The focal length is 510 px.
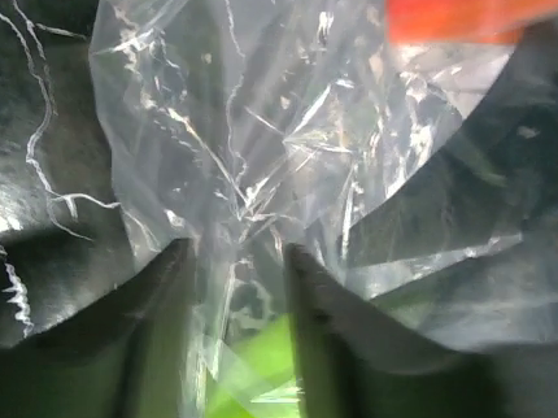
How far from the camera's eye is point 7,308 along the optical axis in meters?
0.17

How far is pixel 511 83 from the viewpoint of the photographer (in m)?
0.15

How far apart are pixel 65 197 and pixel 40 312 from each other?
0.137 feet

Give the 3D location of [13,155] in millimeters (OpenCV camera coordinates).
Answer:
(-92, -19, 169)

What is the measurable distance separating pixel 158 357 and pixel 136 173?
0.10 meters

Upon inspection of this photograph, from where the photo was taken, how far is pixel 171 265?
129 millimetres

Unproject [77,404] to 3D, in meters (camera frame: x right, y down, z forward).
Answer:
(-0.024, 0.024, 0.060)

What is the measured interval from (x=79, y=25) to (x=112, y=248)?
0.09 metres

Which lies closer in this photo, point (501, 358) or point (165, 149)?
point (501, 358)

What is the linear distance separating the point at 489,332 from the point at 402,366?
0.10 meters

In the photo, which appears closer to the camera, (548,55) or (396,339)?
(396,339)

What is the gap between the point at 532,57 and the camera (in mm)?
138

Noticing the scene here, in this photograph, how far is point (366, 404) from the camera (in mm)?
66

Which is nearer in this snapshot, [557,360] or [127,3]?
[557,360]

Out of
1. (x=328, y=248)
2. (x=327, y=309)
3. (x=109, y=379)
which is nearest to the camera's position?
(x=109, y=379)

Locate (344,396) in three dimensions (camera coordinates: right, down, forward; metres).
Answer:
(0.010, 0.029, 0.079)

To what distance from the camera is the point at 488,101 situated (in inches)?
6.07

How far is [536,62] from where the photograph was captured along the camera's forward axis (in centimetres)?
13.8

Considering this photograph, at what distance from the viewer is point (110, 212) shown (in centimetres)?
19.3

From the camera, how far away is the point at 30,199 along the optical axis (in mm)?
173

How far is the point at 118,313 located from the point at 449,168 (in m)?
0.12

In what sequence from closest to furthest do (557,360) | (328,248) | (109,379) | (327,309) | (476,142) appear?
(557,360) → (109,379) → (327,309) → (476,142) → (328,248)

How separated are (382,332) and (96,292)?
0.13 m
